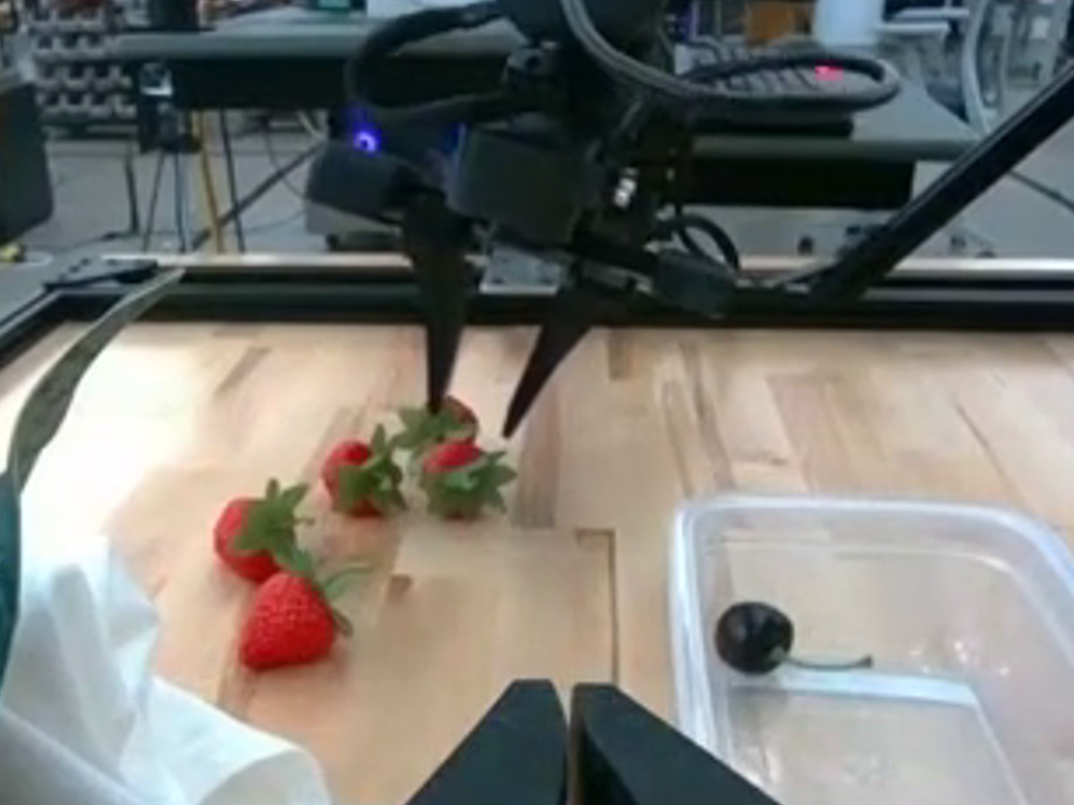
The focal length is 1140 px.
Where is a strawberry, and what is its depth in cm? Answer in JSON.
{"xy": [463, 470], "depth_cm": 50.8}
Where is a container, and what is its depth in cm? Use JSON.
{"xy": [998, 764], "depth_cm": 35.7}
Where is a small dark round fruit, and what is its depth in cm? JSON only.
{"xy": [750, 628], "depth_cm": 39.6}
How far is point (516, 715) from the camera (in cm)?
9.6
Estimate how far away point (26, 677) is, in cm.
19.6
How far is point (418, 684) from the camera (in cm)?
40.2
